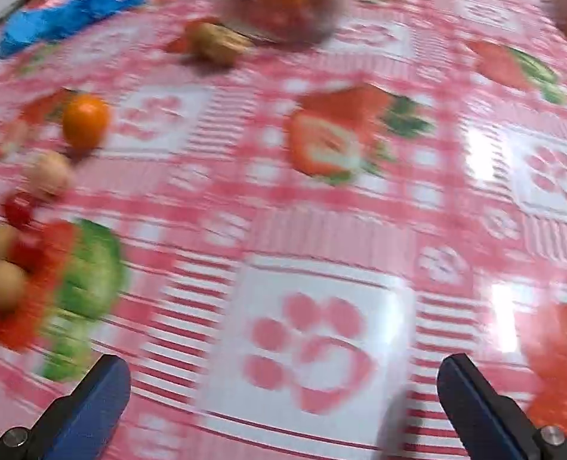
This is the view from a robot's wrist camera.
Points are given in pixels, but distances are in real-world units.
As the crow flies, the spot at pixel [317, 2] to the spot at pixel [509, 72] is 0.157 m.
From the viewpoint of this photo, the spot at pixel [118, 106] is 0.233 m away.
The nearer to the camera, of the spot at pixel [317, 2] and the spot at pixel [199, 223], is the spot at pixel [199, 223].
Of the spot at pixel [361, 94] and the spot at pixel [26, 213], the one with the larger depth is the spot at pixel [361, 94].
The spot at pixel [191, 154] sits 0.195 m from the camera.
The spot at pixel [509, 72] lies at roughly 0.230 m from the camera.
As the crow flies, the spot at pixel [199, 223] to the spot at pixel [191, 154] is 0.049 m.
